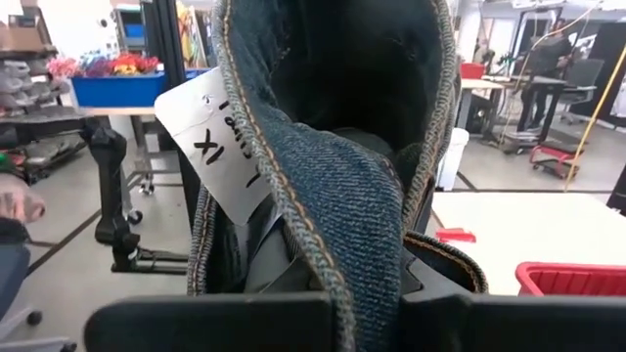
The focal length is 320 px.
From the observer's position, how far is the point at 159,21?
0.639 metres

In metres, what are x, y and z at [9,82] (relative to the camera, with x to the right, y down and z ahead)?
(-2.674, -0.822, 2.709)

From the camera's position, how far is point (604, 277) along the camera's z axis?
2.149 feet

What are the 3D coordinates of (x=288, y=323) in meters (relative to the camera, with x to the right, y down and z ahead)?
(-0.003, 0.016, 0.034)

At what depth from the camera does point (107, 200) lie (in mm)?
822

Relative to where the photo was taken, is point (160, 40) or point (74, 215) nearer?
point (160, 40)

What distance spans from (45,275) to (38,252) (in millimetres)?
311

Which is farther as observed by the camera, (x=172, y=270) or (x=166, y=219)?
(x=166, y=219)

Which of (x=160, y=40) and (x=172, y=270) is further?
(x=172, y=270)

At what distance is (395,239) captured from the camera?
0.239ft

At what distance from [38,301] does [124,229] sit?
64.30 inches

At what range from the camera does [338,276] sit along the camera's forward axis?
64 millimetres

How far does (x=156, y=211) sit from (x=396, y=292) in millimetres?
2963

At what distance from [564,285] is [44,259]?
9.609 ft

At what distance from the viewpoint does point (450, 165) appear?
2.953 m

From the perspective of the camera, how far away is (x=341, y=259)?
67mm

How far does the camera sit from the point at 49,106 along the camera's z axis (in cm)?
315.5

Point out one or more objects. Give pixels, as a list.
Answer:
- white tag (220, 137)
